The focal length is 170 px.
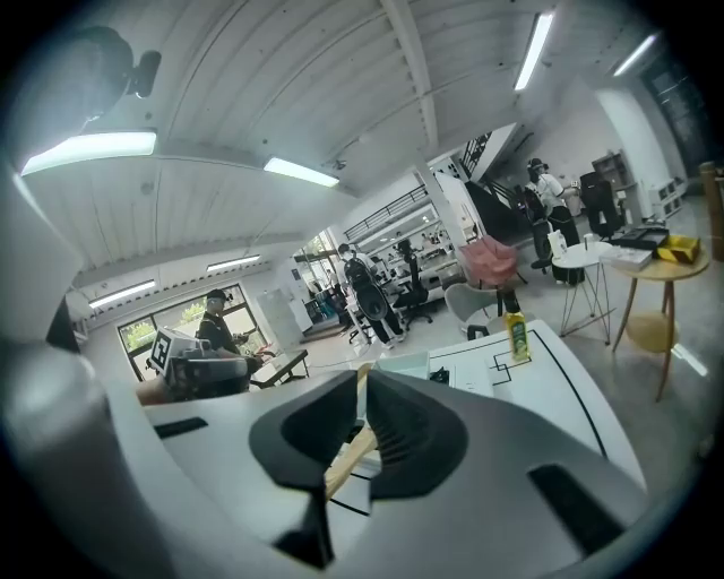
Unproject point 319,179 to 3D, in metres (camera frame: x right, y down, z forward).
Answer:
(-0.544, -1.454, 2.015)

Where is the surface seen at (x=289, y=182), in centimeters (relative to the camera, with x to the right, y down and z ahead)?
(-109.3, -162.1, 226.0)

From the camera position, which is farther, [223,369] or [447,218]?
[447,218]

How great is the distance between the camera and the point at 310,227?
441.6 centimetres

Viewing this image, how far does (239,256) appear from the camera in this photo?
3.447 metres

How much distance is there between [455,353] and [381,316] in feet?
5.641

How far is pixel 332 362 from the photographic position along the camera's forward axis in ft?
9.408

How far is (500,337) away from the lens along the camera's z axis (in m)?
0.457

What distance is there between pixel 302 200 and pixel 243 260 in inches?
70.15

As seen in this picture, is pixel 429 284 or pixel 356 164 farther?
pixel 429 284

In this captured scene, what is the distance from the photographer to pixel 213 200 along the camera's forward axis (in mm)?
1689

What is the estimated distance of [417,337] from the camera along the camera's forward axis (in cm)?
230.2

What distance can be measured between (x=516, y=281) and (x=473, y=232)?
2716 millimetres

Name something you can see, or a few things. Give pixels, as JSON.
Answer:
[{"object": "handle", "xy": [347, 455]}]

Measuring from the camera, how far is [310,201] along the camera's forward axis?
312.5 centimetres

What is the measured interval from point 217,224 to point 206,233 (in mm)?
283

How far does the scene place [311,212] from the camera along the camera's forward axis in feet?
11.781
